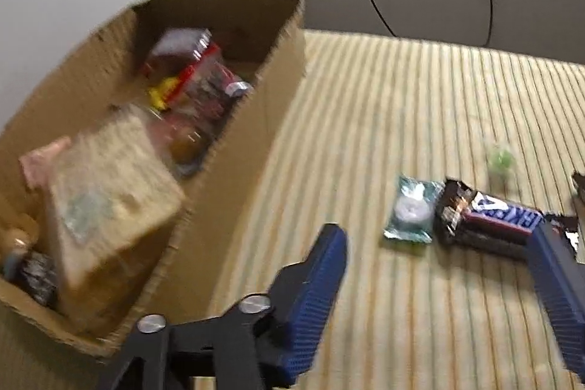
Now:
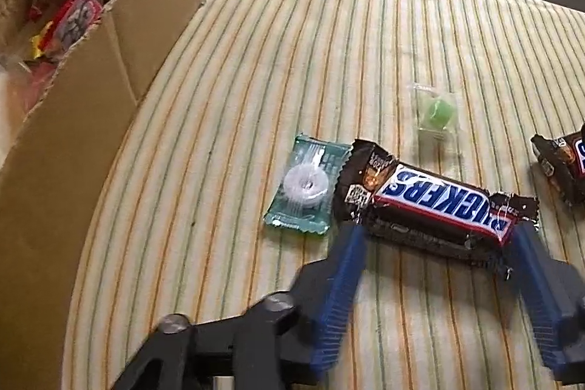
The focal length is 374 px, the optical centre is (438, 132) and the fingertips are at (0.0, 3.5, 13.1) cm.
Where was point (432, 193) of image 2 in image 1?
[504, 212]
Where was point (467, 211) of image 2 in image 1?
[528, 224]
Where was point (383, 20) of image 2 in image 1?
[454, 90]
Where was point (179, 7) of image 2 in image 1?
[294, 77]
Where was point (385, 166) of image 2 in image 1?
[468, 195]
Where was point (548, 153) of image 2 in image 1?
out of view
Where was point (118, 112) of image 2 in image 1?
[257, 156]
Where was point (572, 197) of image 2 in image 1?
out of view
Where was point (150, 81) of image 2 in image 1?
[273, 134]
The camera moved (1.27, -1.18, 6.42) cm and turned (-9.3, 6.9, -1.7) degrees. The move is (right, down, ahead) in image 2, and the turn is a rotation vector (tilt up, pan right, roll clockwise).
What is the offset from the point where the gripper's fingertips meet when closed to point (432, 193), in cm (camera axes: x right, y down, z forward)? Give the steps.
Match in image 1: (504, 212)
Lens distortion: small
Corrected for the turn = (504, 212) rotated by (9.3, -6.9, 1.7) degrees = (456, 151)
Disparity in y = 151 − 193 = -42 px
Pixels from centre = 151 − 132 = 19 px
Depth = (focal length × move down − pixels from centre × move ahead) ÷ disparity = (374 × (-1.18) − 19 × 6.42) ÷ (-42) = (-441.32 − 121.98) ÷ (-42) = -563.3 ÷ (-42) = 13.4 cm
Right of the camera = (x − centre x) × depth ÷ focal length = (432 − 438) × 13.4 ÷ 374 = -0.2 cm
Down from the camera = (y − centre y) × depth ÷ focal length = (193 − 132) × 13.4 ÷ 374 = 2.2 cm
Offset = (right, down, depth) − fingertips = (-0.2, 2.2, 13.4) − (0.0, 3.5, 13.1) = (-0.2, -1.3, 0.3) cm
Between the fingers? maybe
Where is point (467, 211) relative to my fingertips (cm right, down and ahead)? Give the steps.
Match in image 1: (528, 224)
Lens distortion: too large to triangulate
Depth ≈ 13.7 cm
Right of the camera = (x − centre x) × depth ÷ focal length = (467 − 438) × 13.7 ÷ 374 = 1.1 cm
Down from the camera = (y − centre y) × depth ÷ focal length = (211 − 132) × 13.7 ÷ 374 = 2.9 cm
Offset = (right, down, depth) − fingertips = (1.1, 2.9, 13.7) − (0.0, 3.5, 13.1) = (1.1, -0.6, 0.6) cm
Between the fingers? maybe
